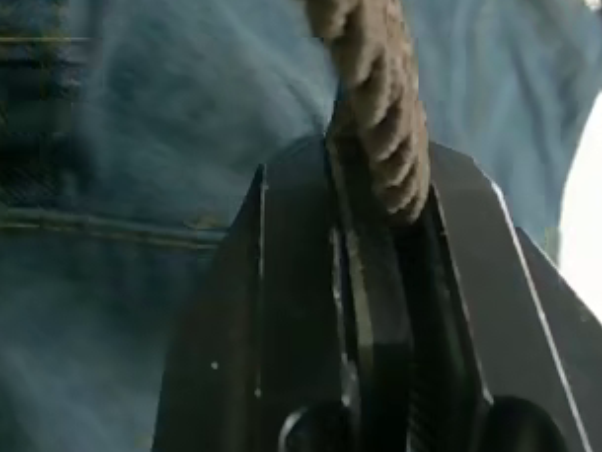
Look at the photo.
Estimate the distance from the camera to the surface at (454, 208). I need it in m. Just the number.
0.07

Measure the surface at (454, 208) to the surface at (393, 14), straight line. I need it in m. Just the number.
0.02

the depth at the surface at (229, 38)? I need it in m. Just the number.
0.14

